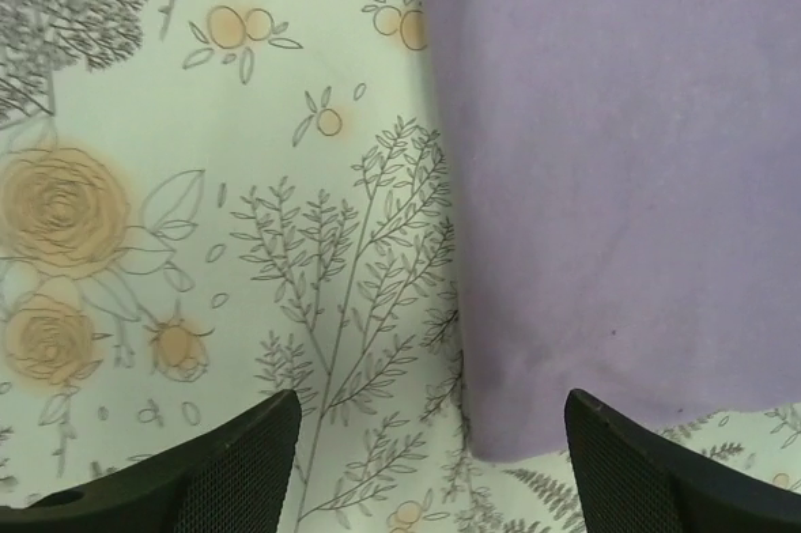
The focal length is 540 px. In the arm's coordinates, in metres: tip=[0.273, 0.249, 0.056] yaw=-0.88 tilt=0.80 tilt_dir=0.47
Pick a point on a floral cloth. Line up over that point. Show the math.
Floral cloth: at (227, 211)
Going straight down, the gripper lands at: (406, 374)
Gap right in the picture ~ -0.059 m
Gap up in the picture ~ 0.055 m
Picture right, in the arm's axes = (cos(yaw), sin(yaw)) = (cos(-0.88), sin(-0.88)) = (0.637, -0.771)
Picture up, in the arm's axes = (-sin(yaw), cos(yaw)) = (0.771, 0.637)
Move = gap right * picture right + gap up * picture up = -0.059 * (0.637, -0.771) + 0.055 * (0.771, 0.637) = (0.005, 0.081) m
New position = tip + move = (0.273, 0.249) + (0.005, 0.081) = (0.278, 0.330) m
Length of the move = sqrt(0.005**2 + 0.081**2) = 0.081 m
Lined up before the move (within 0.02 m)? 0.081 >= 0.02, so no
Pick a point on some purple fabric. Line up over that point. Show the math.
Purple fabric: at (660, 159)
Going straight down, the gripper lands at: (406, 374)
Gap right in the picture ~ 0.091 m
Gap up in the picture ~ 0.075 m
Picture right, in the arm's axes = (cos(yaw), sin(yaw)) = (cos(-0.88), sin(-0.88)) = (0.637, -0.771)
Picture up, in the arm's axes = (-sin(yaw), cos(yaw)) = (0.771, 0.637)
Move = gap right * picture right + gap up * picture up = 0.091 * (0.637, -0.771) + 0.075 * (0.771, 0.637) = (0.116, -0.022) m
New position = tip + move = (0.273, 0.249) + (0.116, -0.022) = (0.389, 0.227) m
Length of the move = sqrt(0.116**2 + (-0.022)**2) = 0.118 m
Lined up before the move (within 0.02 m)? 0.118 >= 0.02, so no
